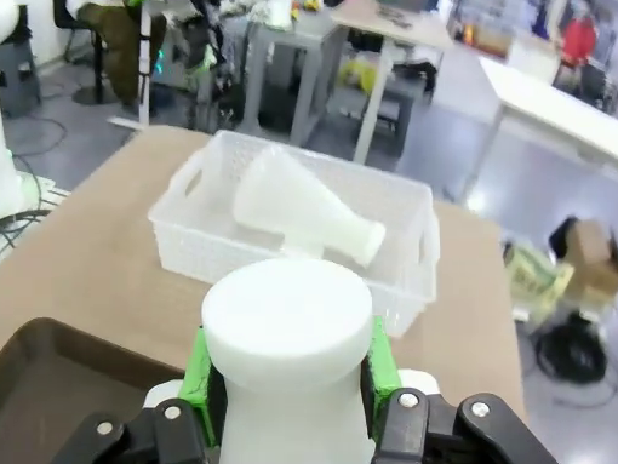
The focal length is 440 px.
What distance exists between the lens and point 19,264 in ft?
1.356

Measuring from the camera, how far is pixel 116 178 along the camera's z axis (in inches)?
22.39

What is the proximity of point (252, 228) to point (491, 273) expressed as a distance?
32.3 centimetres

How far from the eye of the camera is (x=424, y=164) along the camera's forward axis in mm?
2785

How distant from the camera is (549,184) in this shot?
3.082m

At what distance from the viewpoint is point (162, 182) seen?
1.908 ft

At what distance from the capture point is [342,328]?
4.63 inches

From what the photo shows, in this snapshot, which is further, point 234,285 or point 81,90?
point 81,90

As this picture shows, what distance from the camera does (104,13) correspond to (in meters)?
2.098

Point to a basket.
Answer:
(189,221)

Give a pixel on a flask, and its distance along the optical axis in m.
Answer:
(303, 218), 0.486 m

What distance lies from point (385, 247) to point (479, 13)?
6257mm

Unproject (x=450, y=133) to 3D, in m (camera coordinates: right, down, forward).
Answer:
(1.126, -0.783, 3.329)

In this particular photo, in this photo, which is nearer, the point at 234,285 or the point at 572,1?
the point at 234,285

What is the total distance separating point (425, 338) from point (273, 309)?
363 mm

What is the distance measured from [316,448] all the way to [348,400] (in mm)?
18

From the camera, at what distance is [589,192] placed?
10.564 feet

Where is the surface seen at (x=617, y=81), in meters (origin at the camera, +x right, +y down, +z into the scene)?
(4.360, -2.144, 4.857)

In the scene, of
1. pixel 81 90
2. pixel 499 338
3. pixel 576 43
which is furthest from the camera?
pixel 576 43
